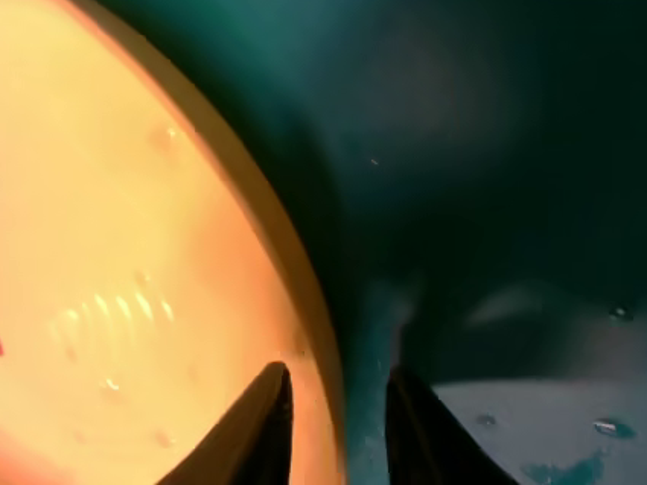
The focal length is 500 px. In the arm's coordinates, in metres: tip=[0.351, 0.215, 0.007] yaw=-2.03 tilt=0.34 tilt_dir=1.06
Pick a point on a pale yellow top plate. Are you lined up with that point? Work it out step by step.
Pale yellow top plate: pixel (64, 195)
Where the gripper would land: (353, 355)
Gap right in the picture ≈ -0.071 m
Gap up in the picture ≈ 0.026 m
Picture right, in the arm's axes = (cos(yaw), sin(yaw)) = (cos(-2.03), sin(-2.03)) = (-0.443, -0.896)
Picture up, in the arm's axes = (-sin(yaw), cos(yaw)) = (0.896, -0.443)
Move = gap right · picture right + gap up · picture up = -0.071 · (-0.443, -0.896) + 0.026 · (0.896, -0.443) = (0.055, 0.052) m
New position = tip + move = (0.351, 0.215) + (0.055, 0.052) = (0.406, 0.267) m
Distance to move = √(0.055² + 0.052²) = 0.076 m
Lined up (within 0.02 m)? 0.076 ≥ 0.02, so no
